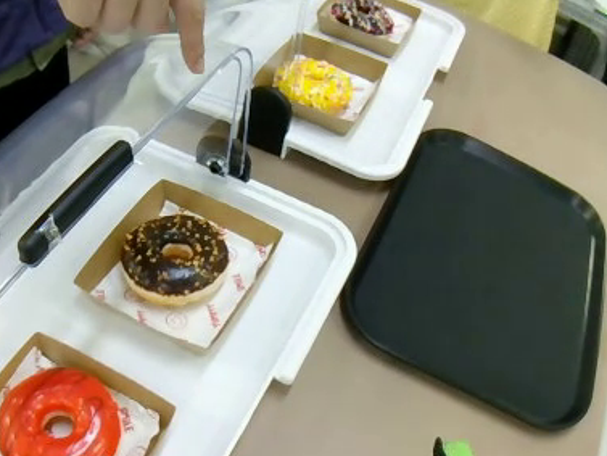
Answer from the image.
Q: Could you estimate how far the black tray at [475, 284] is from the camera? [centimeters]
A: 55.4 cm
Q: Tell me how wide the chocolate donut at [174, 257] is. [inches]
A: 3.6 in
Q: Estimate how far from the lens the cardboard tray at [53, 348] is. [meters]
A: 0.447 m
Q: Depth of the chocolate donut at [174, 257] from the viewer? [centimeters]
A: 50.2 cm
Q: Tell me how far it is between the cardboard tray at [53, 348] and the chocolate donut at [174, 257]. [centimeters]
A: 13.2 cm
